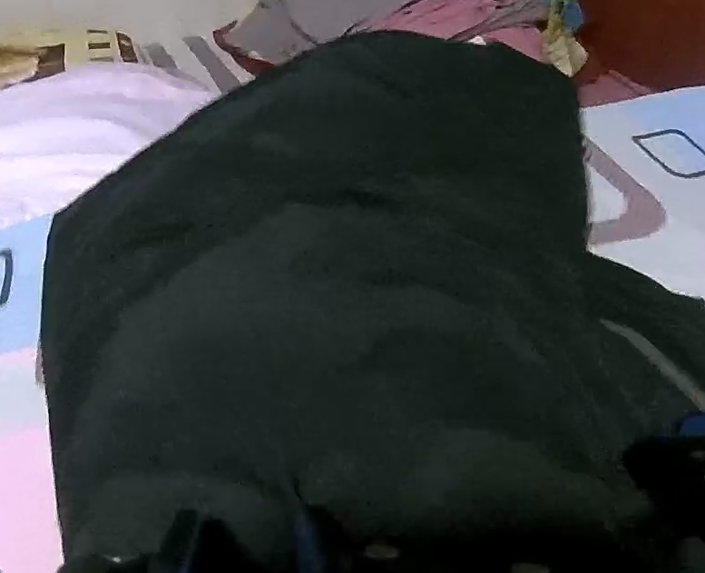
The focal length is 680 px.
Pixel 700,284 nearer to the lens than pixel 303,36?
yes
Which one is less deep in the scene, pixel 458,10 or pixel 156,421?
pixel 156,421
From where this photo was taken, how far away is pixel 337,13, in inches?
50.1 inches
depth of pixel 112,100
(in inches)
27.2 inches
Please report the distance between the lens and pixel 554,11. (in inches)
48.9 inches
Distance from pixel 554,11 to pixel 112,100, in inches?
36.8 inches
